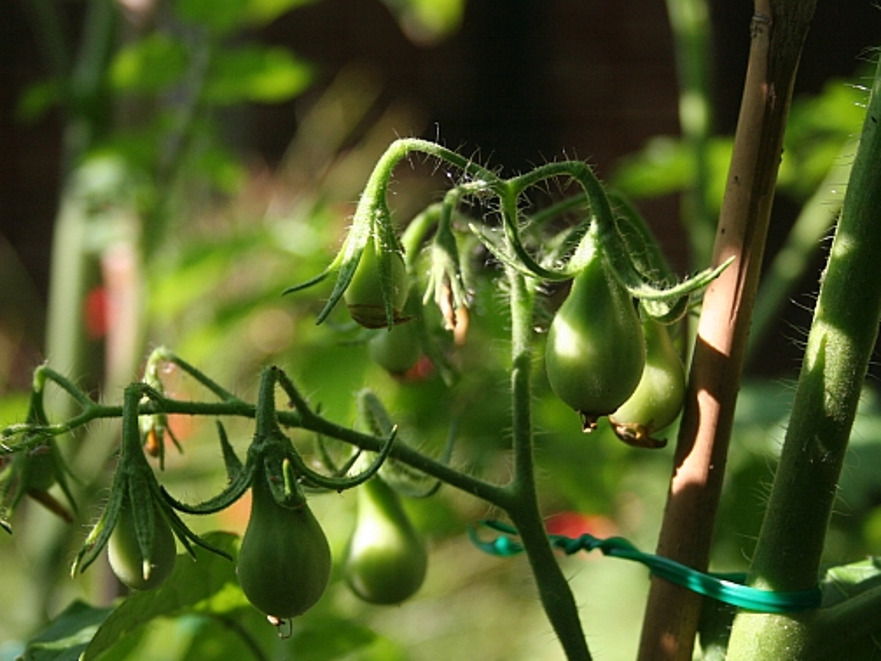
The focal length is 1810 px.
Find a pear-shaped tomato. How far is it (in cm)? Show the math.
Location: (595, 345)
Opposite edges: (591, 429), (600, 254)
Apparent size = sqrt((600 - 591)^2 + (429 - 254)^2) = 175 px
Real size ≈ 2.7 cm
Distance = focal length * real size / apparent size = 1810 * 2.7 / 175 = 27.9 cm
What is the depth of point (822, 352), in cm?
28.1
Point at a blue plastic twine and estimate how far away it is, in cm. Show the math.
Location: (661, 567)
Opposite edges: (469, 528), (818, 605)
Apparent size = sqrt((818 - 469)^2 + (605 - 528)^2) = 357 px
Real size ≈ 5.8 cm
Distance = focal length * real size / apparent size = 1810 * 5.8 / 357 = 29.4 cm
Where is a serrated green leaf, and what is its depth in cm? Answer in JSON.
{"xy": [123, 619], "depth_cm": 30.6}
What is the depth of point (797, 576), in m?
0.286
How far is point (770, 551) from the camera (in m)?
0.287
